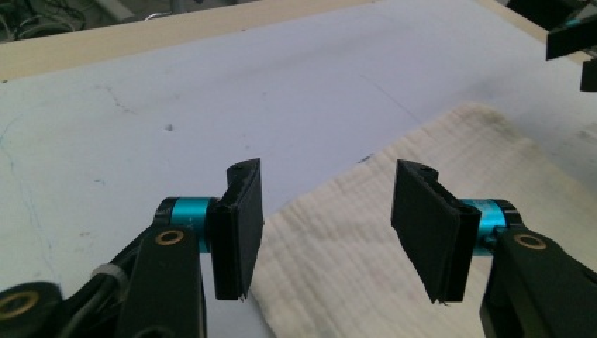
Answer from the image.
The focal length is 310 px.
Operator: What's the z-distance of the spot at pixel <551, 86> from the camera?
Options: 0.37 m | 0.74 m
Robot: 0.37 m
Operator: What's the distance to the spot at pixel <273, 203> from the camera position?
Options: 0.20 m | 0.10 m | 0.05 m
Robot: 0.20 m
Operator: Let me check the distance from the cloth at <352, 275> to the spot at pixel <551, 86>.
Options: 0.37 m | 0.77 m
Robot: 0.37 m
